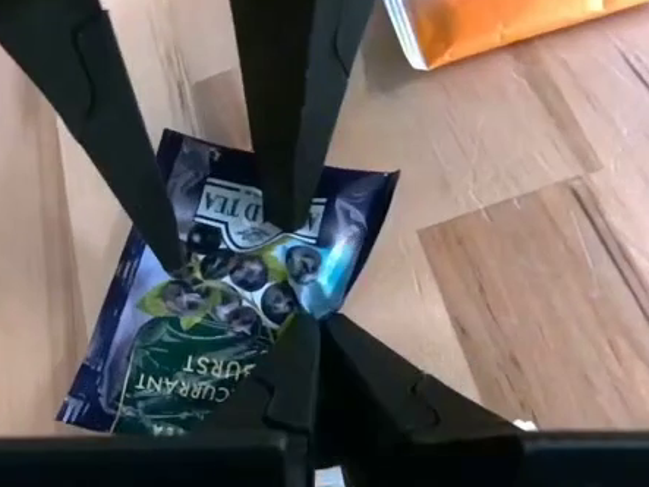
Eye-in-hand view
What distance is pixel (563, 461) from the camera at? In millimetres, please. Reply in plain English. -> The depth of pixel (563, 461) is 37 mm.
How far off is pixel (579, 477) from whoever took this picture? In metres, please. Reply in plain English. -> Along the camera's viewing axis, pixel (579, 477) is 0.04 m out.
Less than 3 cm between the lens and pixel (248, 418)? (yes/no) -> No.
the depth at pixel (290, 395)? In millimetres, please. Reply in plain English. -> The camera is separated from pixel (290, 395) by 67 mm.
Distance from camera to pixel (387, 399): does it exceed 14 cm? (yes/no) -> No.
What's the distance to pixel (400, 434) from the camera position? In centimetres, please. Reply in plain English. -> The camera sees pixel (400, 434) at a depth of 6 cm.
